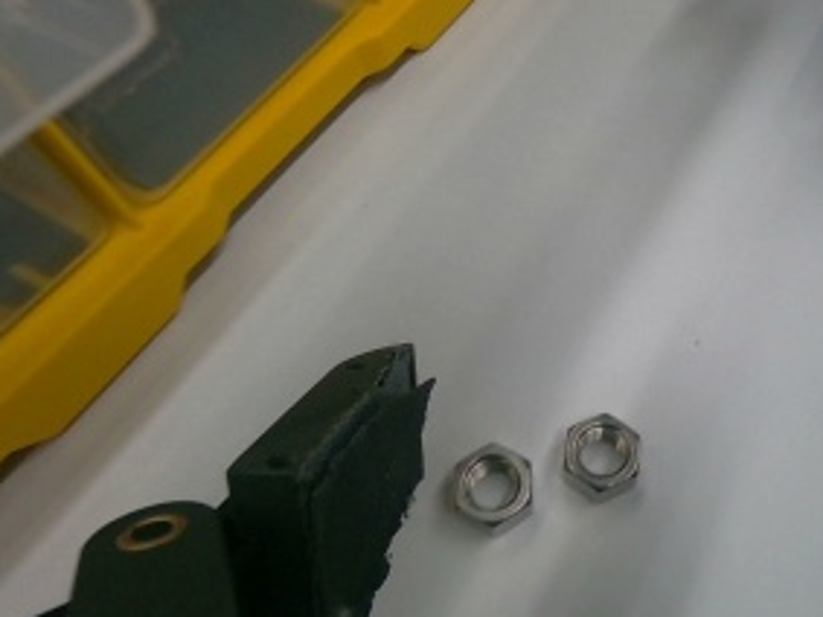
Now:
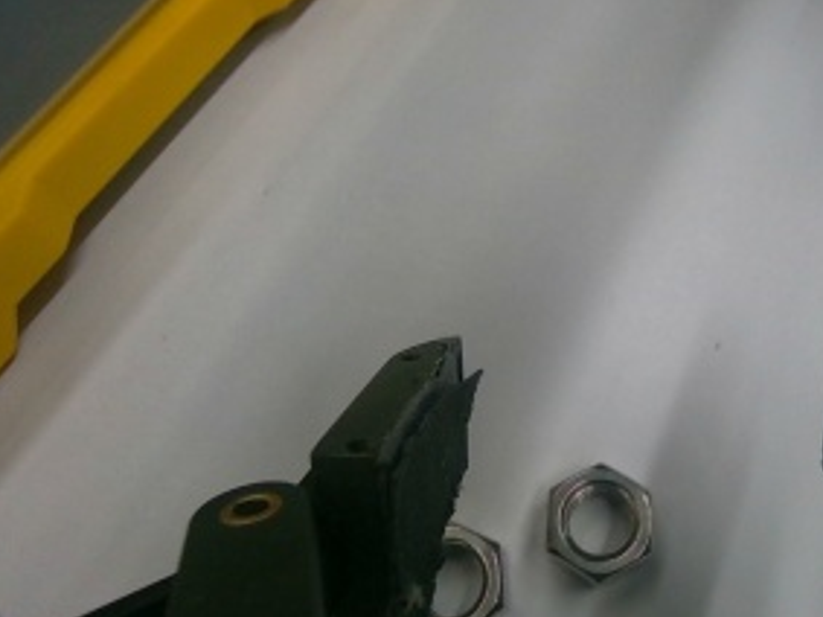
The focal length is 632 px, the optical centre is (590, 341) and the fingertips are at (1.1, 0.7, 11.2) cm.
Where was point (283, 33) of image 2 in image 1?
[382, 85]
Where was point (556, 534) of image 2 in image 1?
[571, 458]
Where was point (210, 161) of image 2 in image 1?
[323, 179]
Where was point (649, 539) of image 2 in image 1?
[637, 467]
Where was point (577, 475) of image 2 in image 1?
[588, 420]
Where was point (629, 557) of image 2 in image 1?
[622, 477]
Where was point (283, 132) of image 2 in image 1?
[379, 161]
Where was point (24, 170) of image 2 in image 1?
[204, 179]
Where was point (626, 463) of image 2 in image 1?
[626, 415]
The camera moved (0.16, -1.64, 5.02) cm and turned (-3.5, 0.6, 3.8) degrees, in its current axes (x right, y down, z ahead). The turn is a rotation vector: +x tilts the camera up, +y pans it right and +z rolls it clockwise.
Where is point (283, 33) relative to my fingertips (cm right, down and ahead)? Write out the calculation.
In image 1: (382, 85)
Lens distortion: small
Without the rotation = (382, 85) rotated by (3.5, -0.6, -3.8) degrees = (351, 53)
Shift in x = 351 − 283 = 68 px
Pixels from centre = 351 − 590 = -239 px
Depth = (focal length × move right − pixels from centre × move ahead) / shift = (632 × 0.16 − (-239) × 5.02) / 68 = (101.12 − (-1199.78)) / 68 = 1300.9 / 68 = 19.1 cm
Right of the camera ≈ -9.4 cm
Down from the camera ≈ -9.4 cm
Offset = (right, down, depth) − fingertips = (-9.4, -9.4, 19.1) − (1.1, 0.7, 11.2) = (-10.5, -10.1, 7.9) cm
Is that point where the fingertips would close? no
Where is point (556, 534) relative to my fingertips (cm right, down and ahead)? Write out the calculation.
In image 1: (571, 458)
Lens distortion: small
Without the rotation = (571, 458) rotated by (3.5, -0.6, -3.8) degrees = (571, 420)
Shift in y = 420 − 534 = -114 px
Pixels from centre = 420 − 341 = 79 px
Depth = (focal length × move down − pixels from centre × move ahead) / shift = (632 × (-1.64) − 79 × 5.02) / (-114) = (-1036.48 − 396.58) / (-114) = -1433.06 / (-114) = 12.6 cm
Right of the camera = (x − centre x) × depth / focal length = (556 − 590) × 12.6 / 632 = -0.7 cm
Down from the camera = (y − centre y) × depth / focal length = (534 − 341) × 12.6 / 632 = 3.8 cm
Offset = (right, down, depth) − fingertips = (-0.7, 3.8, 12.6) − (1.1, 0.7, 11.2) = (-1.8, 3.1, 1.4) cm
Is that point where the fingertips would close? no
